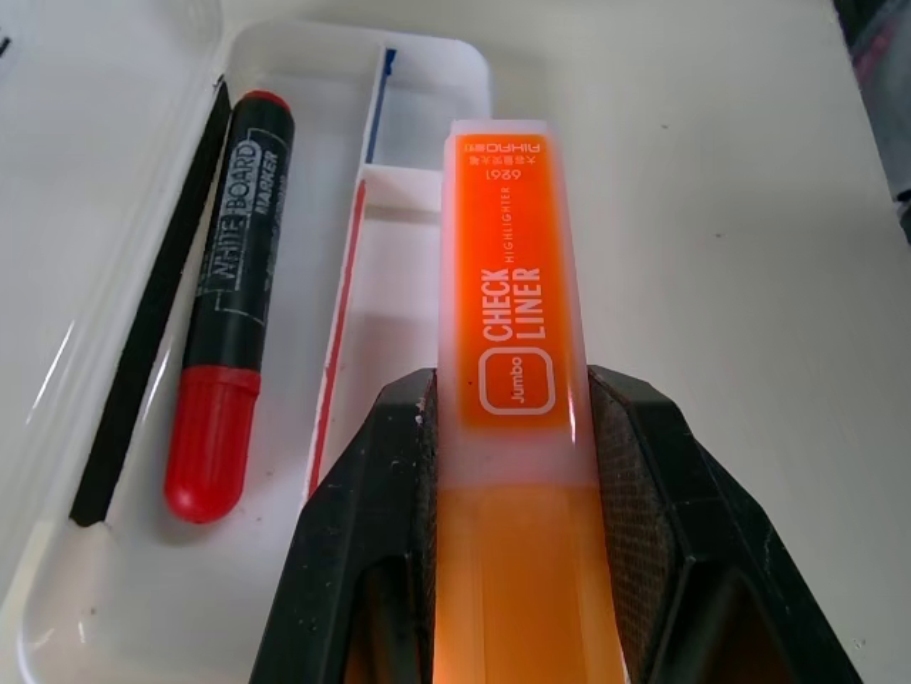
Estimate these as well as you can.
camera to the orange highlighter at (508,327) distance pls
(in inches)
3.9 in.
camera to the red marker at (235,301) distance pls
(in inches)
5.4 in.
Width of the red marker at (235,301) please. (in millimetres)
17 mm.
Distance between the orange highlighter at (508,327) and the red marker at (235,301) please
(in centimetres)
7.4 cm.
